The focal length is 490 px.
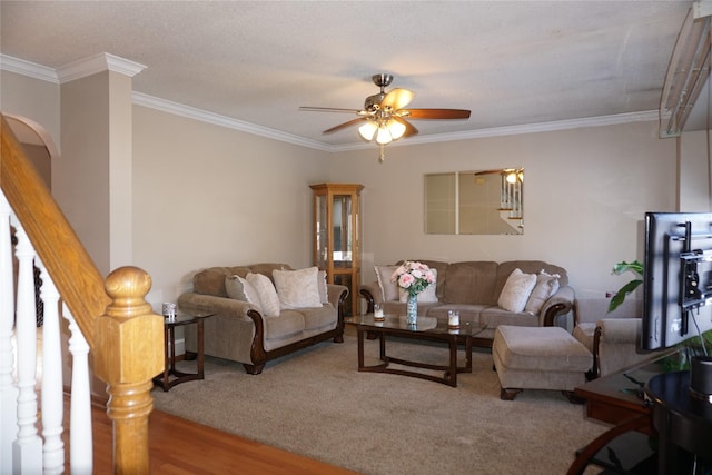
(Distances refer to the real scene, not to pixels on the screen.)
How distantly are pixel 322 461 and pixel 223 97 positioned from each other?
11.0ft

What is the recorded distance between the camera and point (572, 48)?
336cm

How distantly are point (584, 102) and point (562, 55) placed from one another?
5.03 ft

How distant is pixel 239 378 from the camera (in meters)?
4.30

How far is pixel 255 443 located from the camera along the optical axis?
299 centimetres

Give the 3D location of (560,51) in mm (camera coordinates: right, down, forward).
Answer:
(1437, -1308, 3420)

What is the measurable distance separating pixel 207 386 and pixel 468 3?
3456 mm

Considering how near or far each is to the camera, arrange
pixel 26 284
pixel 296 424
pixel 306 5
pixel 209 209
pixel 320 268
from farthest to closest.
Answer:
1. pixel 320 268
2. pixel 209 209
3. pixel 296 424
4. pixel 306 5
5. pixel 26 284

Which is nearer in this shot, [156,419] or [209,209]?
[156,419]

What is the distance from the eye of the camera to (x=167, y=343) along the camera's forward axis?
4195mm

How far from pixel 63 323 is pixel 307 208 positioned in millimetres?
3926

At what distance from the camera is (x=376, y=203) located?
272 inches

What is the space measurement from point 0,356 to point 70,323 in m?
0.23

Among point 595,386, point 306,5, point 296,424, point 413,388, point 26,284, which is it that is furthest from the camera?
point 413,388

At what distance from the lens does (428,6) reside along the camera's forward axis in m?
2.69

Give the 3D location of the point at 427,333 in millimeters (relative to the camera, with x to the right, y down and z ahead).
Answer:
(635, 846, 4297)

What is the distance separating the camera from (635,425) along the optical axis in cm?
187

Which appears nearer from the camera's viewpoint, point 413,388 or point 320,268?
point 413,388

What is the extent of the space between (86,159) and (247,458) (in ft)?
8.42

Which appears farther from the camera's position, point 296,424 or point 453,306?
point 453,306

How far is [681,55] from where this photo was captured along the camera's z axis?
3.18 metres

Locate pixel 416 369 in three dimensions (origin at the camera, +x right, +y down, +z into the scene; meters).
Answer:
(0.58, 1.26, 4.62)

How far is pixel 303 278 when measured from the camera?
5.39m
